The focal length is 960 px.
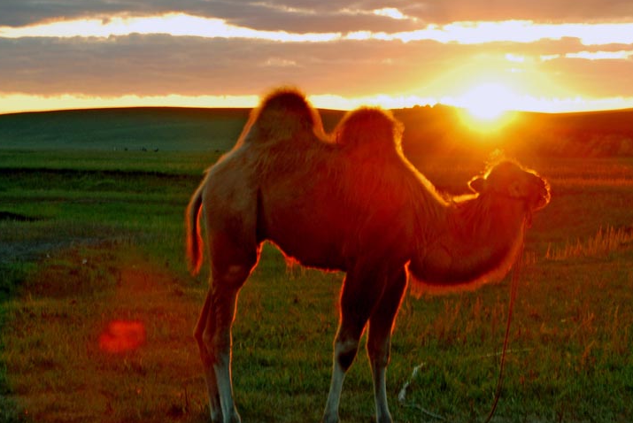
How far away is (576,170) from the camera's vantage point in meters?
62.3

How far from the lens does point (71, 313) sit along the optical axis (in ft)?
49.4

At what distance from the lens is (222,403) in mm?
8631

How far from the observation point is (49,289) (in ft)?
61.6

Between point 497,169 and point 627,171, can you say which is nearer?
point 497,169

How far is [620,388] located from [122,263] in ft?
46.1

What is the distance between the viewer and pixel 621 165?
70.1m

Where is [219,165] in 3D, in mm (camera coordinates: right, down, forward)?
(-905, -424, 8947)

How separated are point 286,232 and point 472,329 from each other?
5964 millimetres

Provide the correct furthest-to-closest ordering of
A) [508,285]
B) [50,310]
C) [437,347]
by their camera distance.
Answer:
[508,285] > [50,310] > [437,347]

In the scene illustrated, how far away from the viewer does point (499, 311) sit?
50.6 feet

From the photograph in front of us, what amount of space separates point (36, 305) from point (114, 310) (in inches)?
53.1

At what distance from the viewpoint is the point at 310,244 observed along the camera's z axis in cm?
863

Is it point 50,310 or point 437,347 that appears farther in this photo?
point 50,310

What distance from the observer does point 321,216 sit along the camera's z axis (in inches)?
335

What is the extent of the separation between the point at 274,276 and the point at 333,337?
8.29 meters

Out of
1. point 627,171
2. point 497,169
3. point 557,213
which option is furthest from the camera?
point 627,171

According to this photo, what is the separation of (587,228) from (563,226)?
904mm

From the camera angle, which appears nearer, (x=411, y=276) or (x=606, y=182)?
(x=411, y=276)

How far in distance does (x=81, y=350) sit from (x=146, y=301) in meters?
4.72

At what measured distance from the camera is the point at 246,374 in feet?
36.9

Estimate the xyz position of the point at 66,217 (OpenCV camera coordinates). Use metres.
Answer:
(-8.80, 0.20, 34.07)

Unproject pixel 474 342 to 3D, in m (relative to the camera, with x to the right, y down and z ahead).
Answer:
(2.15, 1.77, 13.12)
